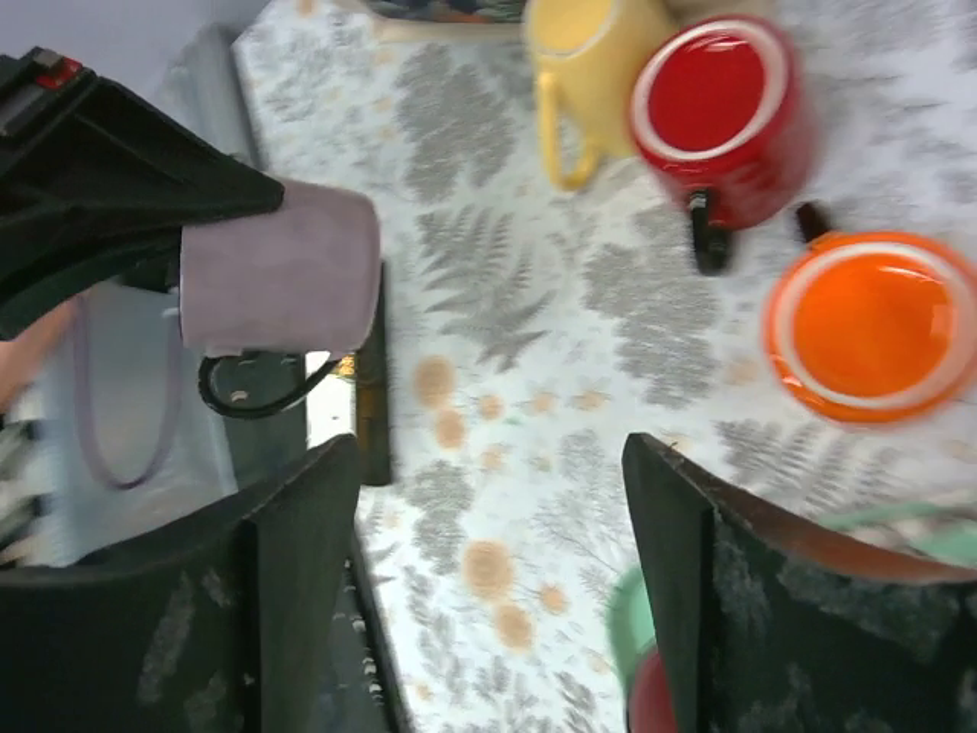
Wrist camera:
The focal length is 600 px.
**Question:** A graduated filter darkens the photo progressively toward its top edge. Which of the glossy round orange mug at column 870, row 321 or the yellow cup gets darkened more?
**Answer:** The yellow cup.

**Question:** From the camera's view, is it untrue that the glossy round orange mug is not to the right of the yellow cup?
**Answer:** Yes.

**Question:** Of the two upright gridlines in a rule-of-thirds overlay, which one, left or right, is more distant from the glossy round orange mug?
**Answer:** Left.

